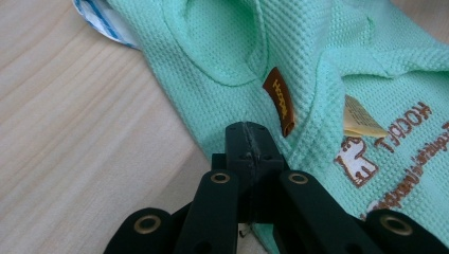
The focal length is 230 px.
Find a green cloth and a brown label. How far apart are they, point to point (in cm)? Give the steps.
Green cloth: at (345, 47), depth ≈ 13.0 cm
Brown label: at (274, 87), depth ≈ 9.8 cm
Difference across the image ≈ 5.5 cm
Depth difference = 13.0 - 9.8 = 3.2 cm
Total distance = √(difference across the image² + depth difference²) = √(5.5² + 3.2²) = 6.4 cm
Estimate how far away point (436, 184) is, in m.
0.120
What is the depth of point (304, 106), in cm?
8.9
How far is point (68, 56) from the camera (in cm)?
12.7
